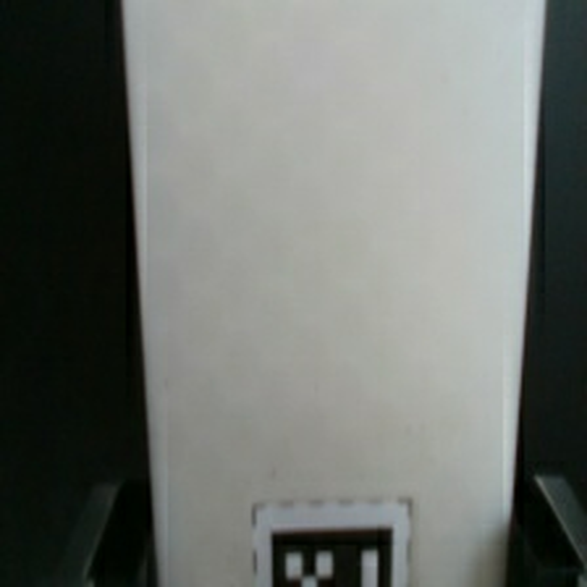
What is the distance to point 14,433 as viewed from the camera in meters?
0.232

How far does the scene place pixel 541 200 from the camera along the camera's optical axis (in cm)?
24.7

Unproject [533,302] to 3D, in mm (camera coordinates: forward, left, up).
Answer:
(256, -145, -5)

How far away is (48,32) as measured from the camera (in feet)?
0.670

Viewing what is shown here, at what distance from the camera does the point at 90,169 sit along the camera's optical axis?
0.708 ft

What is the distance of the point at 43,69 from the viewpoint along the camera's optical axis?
20.6 cm

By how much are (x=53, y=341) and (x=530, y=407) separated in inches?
11.28

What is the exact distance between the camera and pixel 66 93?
20.9 cm

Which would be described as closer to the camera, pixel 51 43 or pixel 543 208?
pixel 51 43

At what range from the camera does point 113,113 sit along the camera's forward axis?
0.699 ft

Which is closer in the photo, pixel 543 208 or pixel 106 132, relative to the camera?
pixel 106 132

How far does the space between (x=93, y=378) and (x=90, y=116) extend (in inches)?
3.18

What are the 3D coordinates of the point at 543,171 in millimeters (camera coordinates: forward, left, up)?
(245, -145, 39)

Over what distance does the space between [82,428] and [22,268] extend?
0.058 m

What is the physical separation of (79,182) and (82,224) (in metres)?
0.012

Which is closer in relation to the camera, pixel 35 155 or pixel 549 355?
pixel 35 155

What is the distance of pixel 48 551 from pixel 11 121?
139 mm

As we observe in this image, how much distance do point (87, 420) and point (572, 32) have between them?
0.301 m

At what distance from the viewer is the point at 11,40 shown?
20.3 centimetres

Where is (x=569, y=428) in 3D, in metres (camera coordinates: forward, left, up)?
(0.272, -0.179, -0.052)

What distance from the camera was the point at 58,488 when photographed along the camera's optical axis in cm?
23.9
